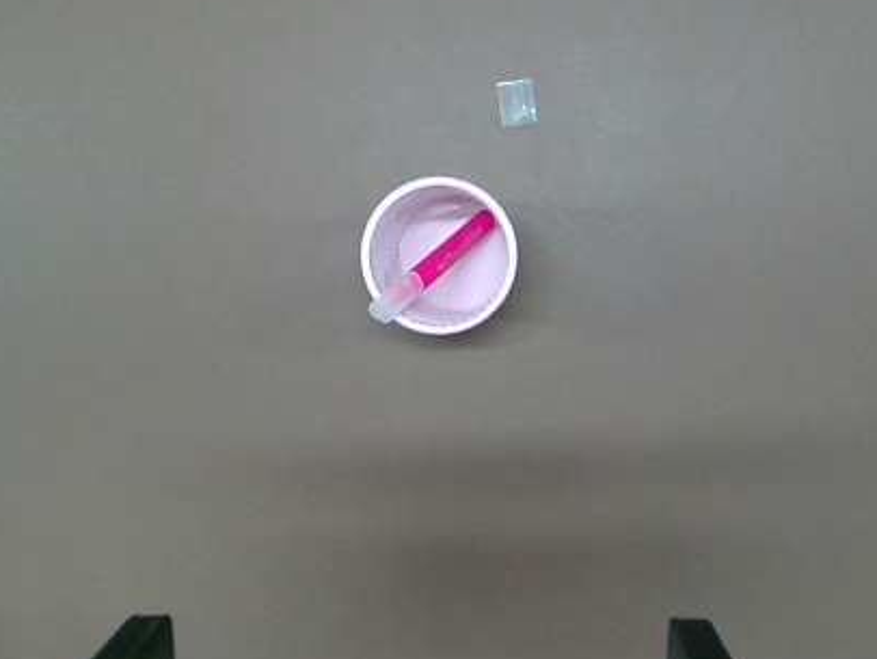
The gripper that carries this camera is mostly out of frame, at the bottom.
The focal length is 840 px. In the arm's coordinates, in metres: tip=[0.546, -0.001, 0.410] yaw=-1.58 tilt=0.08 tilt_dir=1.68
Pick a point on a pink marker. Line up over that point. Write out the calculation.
Pink marker: pixel (430, 269)
Spot straight below the gripper: (513, 353)
Offset right in the image: about -0.044 m
Offset up in the image: about 0.061 m
Image right, in the arm's axes = (cos(yaw), sin(yaw)) = (cos(-1.58), sin(-1.58)) = (-0.009, -1.000)
Image up, in the arm's axes = (-sin(yaw), cos(yaw)) = (1.000, -0.009)
Move = offset right * image right + offset up * image up = -0.044 * (-0.009, -1.000) + 0.061 * (1.000, -0.009) = (0.061, 0.043) m
New position = tip + move = (0.546, -0.001) + (0.061, 0.043) = (0.607, 0.042) m
Length of the move = sqrt(0.061^2 + 0.043^2) = 0.075 m
Lined up to begin with (within 0.02 m)? 0.075 >= 0.02, so no
